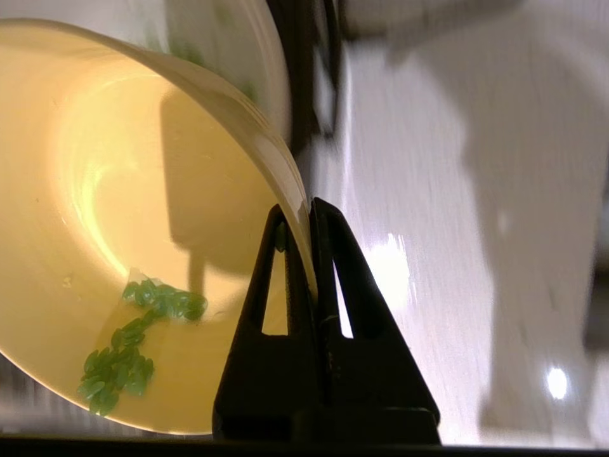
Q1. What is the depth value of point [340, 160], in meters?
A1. 0.399

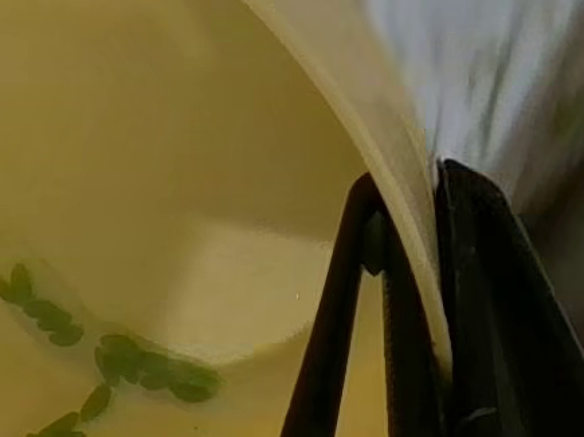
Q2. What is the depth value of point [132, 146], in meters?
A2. 0.176

